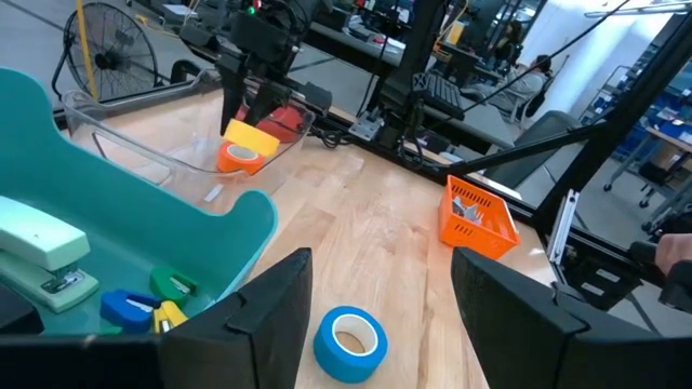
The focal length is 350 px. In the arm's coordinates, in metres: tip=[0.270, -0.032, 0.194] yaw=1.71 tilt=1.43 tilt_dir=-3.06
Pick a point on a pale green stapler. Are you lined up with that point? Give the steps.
Pale green stapler: pixel (44, 244)
Spot straight below the gripper: below the picture
Error right in the picture: about -0.168 m
Error up in the picture: about 0.097 m
Picture right, in the arm's axes = (cos(yaw), sin(yaw)) = (cos(1.71), sin(1.71)) = (-0.139, 0.990)
Picture up, in the arm's axes = (-sin(yaw), cos(yaw)) = (-0.990, -0.139)
Move = error right * picture right + error up * picture up = -0.168 * (-0.139, 0.990) + 0.097 * (-0.990, -0.139) = (-0.073, -0.180) m
Target = tip + move = (0.270, -0.032) + (-0.073, -0.180) = (0.197, -0.212) m
Length of the move = sqrt((-0.073)^2 + (-0.180)^2) = 0.194 m
Lined up (within 0.02 m)? 0.194 >= 0.02, so no
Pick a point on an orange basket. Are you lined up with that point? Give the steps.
Orange basket: pixel (491, 237)
Spot straight below the gripper: below the picture
Error right in the picture: about 0.265 m
Error up in the picture: about 0.327 m
Picture right, in the arm's axes = (cos(yaw), sin(yaw)) = (cos(1.71), sin(1.71)) = (-0.139, 0.990)
Picture up, in the arm's axes = (-sin(yaw), cos(yaw)) = (-0.990, -0.139)
Move = error right * picture right + error up * picture up = 0.265 * (-0.139, 0.990) + 0.327 * (-0.990, -0.139) = (-0.361, 0.217) m
Target = tip + move = (0.270, -0.032) + (-0.361, 0.217) = (-0.091, 0.185) m
Length of the move = sqrt((-0.361)^2 + 0.217^2) = 0.421 m
Lined up (within 0.02 m)? 0.421 >= 0.02, so no
